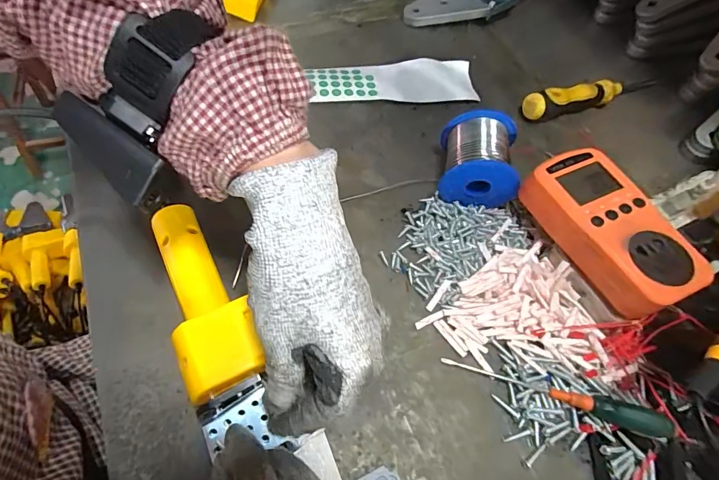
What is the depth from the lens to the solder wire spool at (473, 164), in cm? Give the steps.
Opposite edges: (479, 109), (478, 206)
True span parallel to the image plane ≈ 8.6 cm
Apparent span = sqrt((479 - 478)^2 + (206 - 109)^2) = 97 px
Focal length ≈ 400 px
Distance from the camera = focal length * true span / apparent span = 400 * 8.6 / 97 = 35.5 cm
